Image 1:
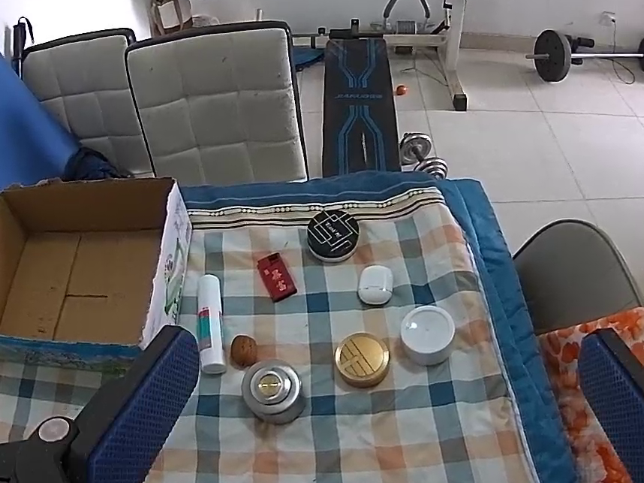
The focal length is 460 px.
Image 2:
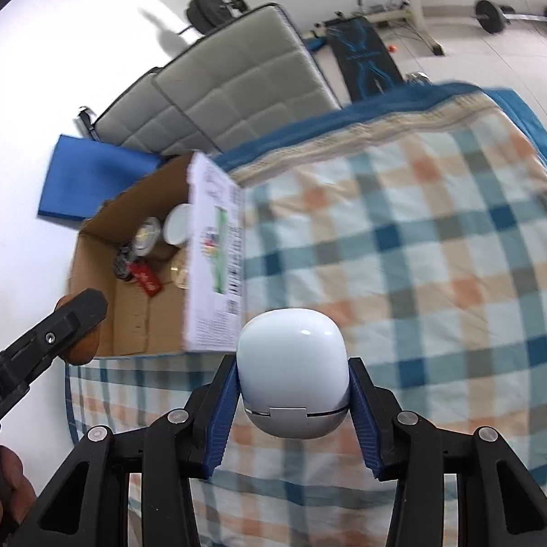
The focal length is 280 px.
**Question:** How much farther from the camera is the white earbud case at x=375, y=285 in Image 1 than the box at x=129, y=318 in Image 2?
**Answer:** 14.9 centimetres

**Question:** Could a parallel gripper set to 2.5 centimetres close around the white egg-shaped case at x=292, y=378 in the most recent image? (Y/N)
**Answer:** N

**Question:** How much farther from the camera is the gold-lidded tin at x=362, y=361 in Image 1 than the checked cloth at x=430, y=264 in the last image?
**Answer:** 25.4 centimetres

